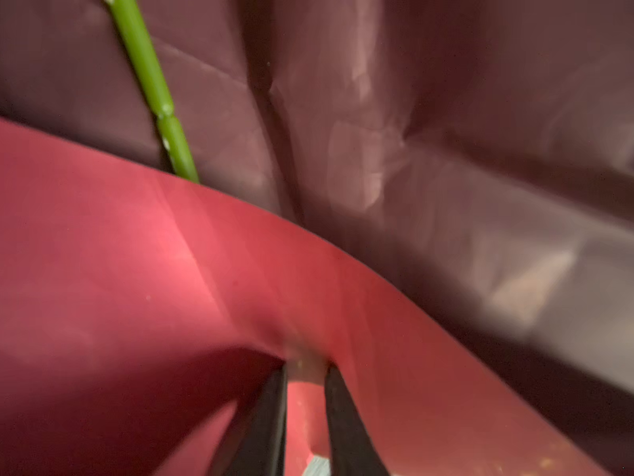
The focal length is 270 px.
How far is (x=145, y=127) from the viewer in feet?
0.194

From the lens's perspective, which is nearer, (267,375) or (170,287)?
(170,287)

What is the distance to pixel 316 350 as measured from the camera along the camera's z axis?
0.091 m

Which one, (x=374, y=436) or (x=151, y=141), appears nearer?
(x=151, y=141)

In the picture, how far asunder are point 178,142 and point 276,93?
1.09 inches

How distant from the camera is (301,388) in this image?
98 millimetres

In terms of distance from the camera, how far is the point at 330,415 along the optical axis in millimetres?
78

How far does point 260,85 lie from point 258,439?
82 millimetres

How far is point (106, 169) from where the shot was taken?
52 millimetres

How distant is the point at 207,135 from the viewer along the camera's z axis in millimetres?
67

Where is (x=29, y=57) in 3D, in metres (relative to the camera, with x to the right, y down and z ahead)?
(-0.053, -0.031, 0.045)

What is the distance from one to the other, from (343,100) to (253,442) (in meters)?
0.081

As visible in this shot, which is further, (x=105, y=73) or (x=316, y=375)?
(x=316, y=375)

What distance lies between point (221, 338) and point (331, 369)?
0.038m

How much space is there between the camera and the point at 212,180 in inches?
2.80

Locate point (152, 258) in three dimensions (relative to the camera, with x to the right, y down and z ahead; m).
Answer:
(-0.038, 0.004, 0.060)

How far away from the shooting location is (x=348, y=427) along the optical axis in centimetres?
6.8
